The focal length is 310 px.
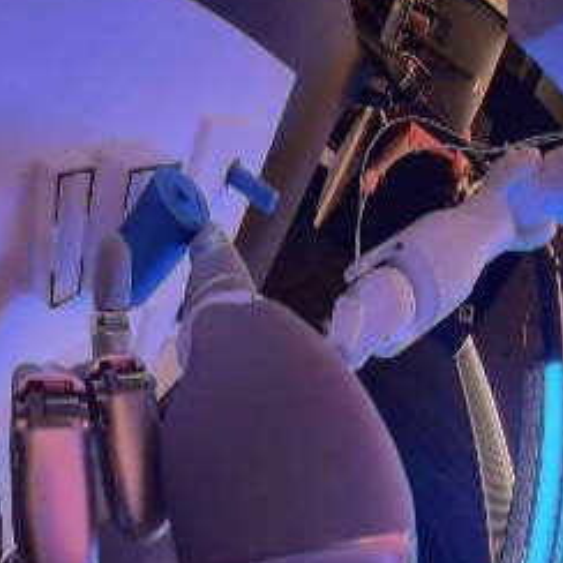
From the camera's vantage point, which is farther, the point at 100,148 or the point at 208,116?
the point at 208,116

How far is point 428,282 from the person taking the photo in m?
0.413

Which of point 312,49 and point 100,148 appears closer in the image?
point 100,148

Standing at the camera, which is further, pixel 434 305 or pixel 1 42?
pixel 434 305

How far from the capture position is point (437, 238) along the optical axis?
42.4 cm

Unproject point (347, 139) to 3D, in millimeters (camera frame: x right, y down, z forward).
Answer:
(398, -635, 1755)

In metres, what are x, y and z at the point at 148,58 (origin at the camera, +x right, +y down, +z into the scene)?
(-0.053, -0.083, 0.120)

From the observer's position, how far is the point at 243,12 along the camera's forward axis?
17.6cm

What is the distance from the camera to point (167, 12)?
0.386 ft

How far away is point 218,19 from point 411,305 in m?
0.347

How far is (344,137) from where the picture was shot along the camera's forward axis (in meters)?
1.750

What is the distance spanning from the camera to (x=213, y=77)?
0.174 m

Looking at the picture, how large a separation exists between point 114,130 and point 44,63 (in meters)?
0.045

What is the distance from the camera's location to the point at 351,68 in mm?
572

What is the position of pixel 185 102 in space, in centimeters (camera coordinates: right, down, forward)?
(-4.8, -8.2, 15.9)

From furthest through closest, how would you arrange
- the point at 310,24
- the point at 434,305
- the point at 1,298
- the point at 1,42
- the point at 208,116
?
the point at 434,305 > the point at 310,24 > the point at 208,116 > the point at 1,298 > the point at 1,42

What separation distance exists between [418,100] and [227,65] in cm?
56.4

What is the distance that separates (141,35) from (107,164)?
0.049 m

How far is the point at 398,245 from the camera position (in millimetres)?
429

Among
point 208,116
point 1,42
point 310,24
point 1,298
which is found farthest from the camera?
point 310,24

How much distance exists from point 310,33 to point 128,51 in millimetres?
253

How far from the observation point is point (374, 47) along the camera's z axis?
1.858 ft

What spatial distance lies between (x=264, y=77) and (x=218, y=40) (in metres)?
0.085
